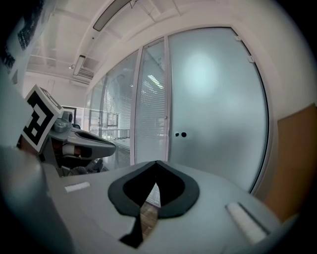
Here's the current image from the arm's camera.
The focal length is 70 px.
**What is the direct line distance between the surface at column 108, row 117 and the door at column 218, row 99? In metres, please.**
1.488m

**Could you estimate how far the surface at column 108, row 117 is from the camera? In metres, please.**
1.147m

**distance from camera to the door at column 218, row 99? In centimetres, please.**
45.3cm

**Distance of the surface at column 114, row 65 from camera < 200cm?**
Yes

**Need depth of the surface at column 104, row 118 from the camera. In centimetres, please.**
122.7cm

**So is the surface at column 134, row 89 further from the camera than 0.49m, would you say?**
Yes

